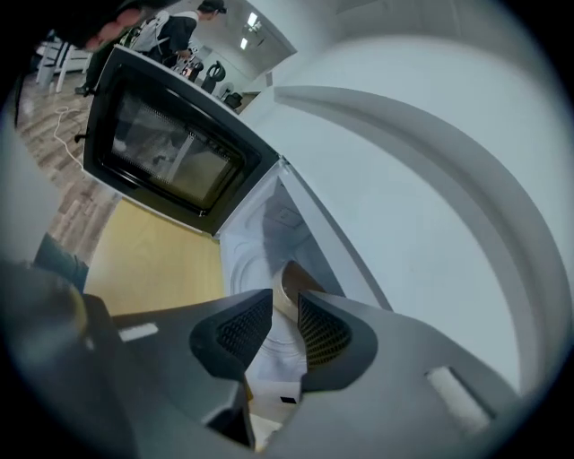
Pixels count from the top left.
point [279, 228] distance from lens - 40.9 cm.
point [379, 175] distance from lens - 49.9 cm.
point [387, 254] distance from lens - 40.5 cm.
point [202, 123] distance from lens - 14.8 cm.
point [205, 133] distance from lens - 16.2 cm.
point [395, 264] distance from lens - 37.8 cm.
